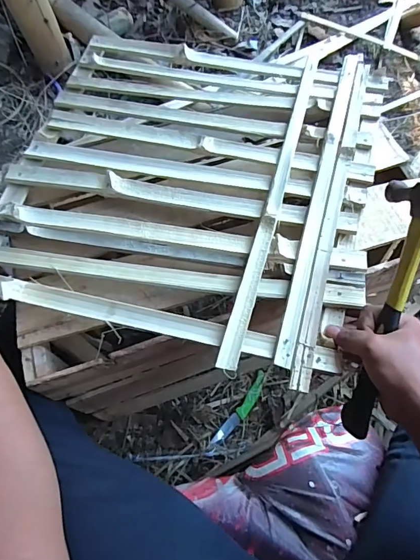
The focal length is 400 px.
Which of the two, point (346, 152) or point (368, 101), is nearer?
point (346, 152)

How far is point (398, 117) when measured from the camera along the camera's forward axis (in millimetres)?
1063

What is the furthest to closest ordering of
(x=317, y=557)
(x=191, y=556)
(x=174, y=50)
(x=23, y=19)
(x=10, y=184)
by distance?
(x=23, y=19) → (x=174, y=50) → (x=10, y=184) → (x=317, y=557) → (x=191, y=556)

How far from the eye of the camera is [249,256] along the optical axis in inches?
19.14

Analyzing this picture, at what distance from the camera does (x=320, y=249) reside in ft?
1.59

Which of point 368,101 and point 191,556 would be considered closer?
point 191,556

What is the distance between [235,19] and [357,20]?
1.224 ft

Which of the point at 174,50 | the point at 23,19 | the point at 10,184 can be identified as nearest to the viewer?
the point at 10,184

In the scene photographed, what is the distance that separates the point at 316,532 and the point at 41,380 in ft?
1.24

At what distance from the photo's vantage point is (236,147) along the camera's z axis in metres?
0.57

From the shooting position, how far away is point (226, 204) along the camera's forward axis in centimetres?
54.3

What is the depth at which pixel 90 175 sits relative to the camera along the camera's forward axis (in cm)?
57.8

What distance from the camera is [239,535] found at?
1.622ft

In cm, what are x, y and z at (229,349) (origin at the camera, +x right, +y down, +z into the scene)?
(2.1, 7.3, 43.5)

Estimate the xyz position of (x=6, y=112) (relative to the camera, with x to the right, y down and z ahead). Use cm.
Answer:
(-53.4, -44.2, 105.6)

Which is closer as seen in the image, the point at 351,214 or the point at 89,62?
the point at 351,214

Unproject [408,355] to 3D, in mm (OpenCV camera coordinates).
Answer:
(188, 71, 381)

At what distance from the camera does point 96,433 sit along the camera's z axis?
0.79 metres

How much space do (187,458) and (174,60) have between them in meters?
0.70

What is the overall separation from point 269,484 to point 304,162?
0.43 meters

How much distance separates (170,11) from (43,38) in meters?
0.39

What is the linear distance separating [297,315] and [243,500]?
24.8cm

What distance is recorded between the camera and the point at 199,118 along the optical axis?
2.007ft
